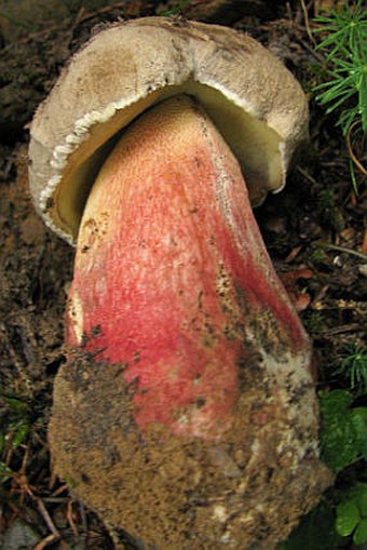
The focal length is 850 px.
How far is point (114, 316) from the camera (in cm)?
25.8
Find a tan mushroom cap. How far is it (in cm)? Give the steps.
Location: (150, 80)
Opposite edges: (31, 134), (293, 78)
Apparent size = sqrt((293 - 31)^2 + (134 - 78)^2) = 268 px
True size ≈ 8.4 cm
Distance from the camera = focal length * true size / apparent size = 850 * 8.4 / 268 = 26.6 cm
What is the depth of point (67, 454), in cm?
25.3
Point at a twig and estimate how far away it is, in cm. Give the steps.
Location: (46, 517)
Opposite edges: (36, 497), (59, 537)
Apparent size = sqrt((59 - 36)^2 + (537 - 497)^2) = 46 px
True size ≈ 1.6 cm
Distance from the camera = focal length * true size / apparent size = 850 * 1.6 / 46 = 29.6 cm
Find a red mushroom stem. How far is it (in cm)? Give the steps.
Location: (180, 275)
Opposite edges: (151, 109), (206, 437)
Apparent size = sqrt((206 - 151)^2 + (437 - 109)^2) = 333 px
True size ≈ 10.1 cm
Distance from the camera = focal length * true size / apparent size = 850 * 10.1 / 333 = 25.8 cm
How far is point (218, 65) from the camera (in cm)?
26.2
